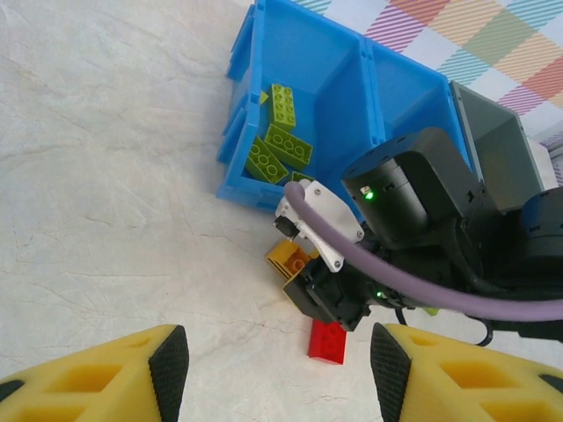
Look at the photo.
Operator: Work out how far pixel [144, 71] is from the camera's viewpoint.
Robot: Around 16.3 inches.
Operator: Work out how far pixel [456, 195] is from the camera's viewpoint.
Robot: Around 7.8 inches.
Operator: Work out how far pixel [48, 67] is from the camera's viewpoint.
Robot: Around 14.3 inches.
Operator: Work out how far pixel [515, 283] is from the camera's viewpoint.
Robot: Around 7.0 inches.
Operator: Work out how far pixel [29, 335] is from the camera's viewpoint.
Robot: Around 10.7 inches.
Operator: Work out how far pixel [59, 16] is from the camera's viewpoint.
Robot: Around 15.5 inches.
